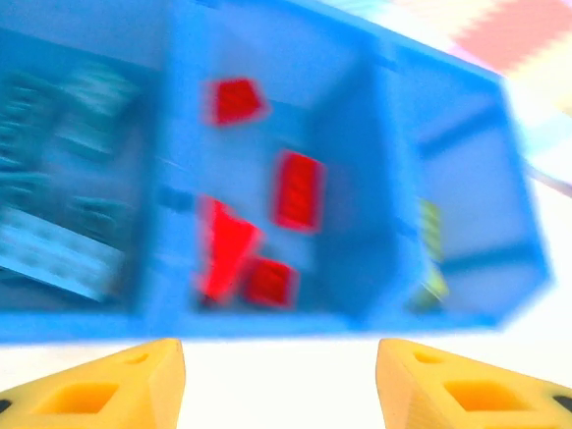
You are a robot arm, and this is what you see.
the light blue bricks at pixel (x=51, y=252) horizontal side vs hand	Left.
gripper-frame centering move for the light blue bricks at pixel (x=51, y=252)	13 cm left and 5 cm down.
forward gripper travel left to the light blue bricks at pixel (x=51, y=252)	13 cm.
